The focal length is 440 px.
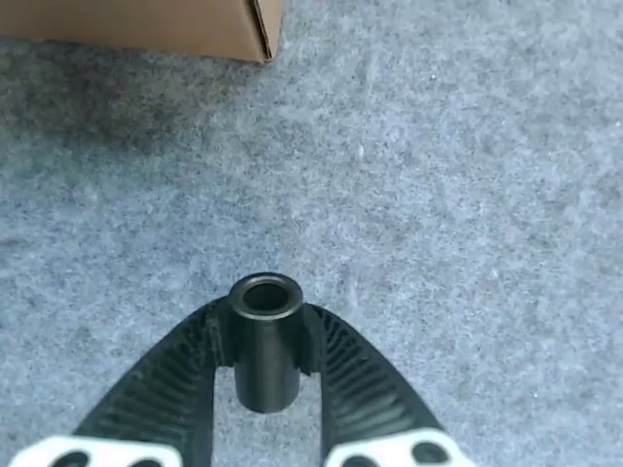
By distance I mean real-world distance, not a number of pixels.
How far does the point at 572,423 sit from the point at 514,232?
7.3 centimetres

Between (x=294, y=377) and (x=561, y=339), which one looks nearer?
(x=294, y=377)

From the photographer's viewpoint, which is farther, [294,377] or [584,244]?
[584,244]

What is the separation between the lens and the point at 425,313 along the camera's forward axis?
157 mm

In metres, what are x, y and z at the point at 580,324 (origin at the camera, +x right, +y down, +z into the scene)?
(0.097, 0.034, 0.157)

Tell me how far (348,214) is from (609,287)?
95mm

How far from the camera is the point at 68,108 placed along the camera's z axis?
0.157 m

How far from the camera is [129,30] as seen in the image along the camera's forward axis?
5.28 inches

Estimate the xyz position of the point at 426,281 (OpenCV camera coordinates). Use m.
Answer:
(0.043, 0.019, 0.157)

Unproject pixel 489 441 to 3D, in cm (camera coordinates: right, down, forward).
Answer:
(6.6, 7.7, 16.0)

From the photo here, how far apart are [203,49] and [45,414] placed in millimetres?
142

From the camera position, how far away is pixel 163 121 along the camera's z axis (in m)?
0.156

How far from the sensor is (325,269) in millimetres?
157

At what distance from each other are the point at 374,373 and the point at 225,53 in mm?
110

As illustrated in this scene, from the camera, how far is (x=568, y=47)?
0.503 feet

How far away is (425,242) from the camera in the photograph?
156 millimetres

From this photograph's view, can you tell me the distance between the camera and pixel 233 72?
0.156m

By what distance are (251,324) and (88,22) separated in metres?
0.101

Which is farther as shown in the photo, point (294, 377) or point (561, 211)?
point (561, 211)

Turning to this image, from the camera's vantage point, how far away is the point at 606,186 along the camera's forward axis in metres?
0.154
